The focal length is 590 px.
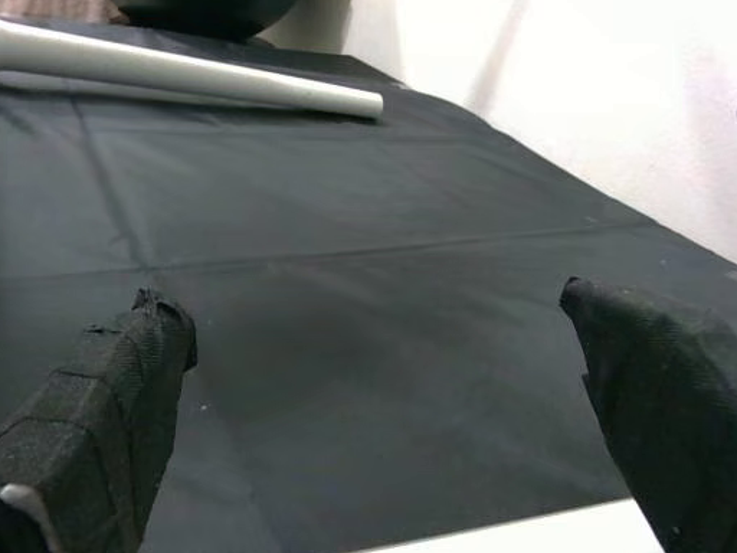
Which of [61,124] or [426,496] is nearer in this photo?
[426,496]

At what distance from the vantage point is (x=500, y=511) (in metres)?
0.236

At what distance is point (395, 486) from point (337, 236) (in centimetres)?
20.9

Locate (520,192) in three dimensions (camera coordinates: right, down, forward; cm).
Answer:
(14.8, -8.3, 58.2)

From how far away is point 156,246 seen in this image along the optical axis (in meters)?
0.345

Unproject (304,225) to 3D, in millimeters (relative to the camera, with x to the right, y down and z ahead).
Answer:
(-45, -36, 411)

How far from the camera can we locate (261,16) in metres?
0.918

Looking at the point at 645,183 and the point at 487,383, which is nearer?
the point at 487,383

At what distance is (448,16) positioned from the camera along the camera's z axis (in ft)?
2.681

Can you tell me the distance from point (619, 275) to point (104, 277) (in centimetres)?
36.8

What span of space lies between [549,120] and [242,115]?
35.7 centimetres

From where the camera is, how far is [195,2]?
0.853 m

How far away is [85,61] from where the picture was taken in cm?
51.6

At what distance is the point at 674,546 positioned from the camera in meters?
0.080

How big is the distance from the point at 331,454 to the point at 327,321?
0.091 m

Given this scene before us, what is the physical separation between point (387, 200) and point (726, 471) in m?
0.426

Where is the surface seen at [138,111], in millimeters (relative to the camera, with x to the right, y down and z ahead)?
(-215, -154, 534)

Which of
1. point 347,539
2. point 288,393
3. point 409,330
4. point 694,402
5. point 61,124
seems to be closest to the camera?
point 694,402

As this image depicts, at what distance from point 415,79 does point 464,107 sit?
114 millimetres

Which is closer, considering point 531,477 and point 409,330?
point 531,477

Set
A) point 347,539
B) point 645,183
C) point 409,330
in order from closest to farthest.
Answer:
1. point 347,539
2. point 409,330
3. point 645,183

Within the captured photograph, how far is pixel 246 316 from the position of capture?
307mm

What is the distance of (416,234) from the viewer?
0.443 meters
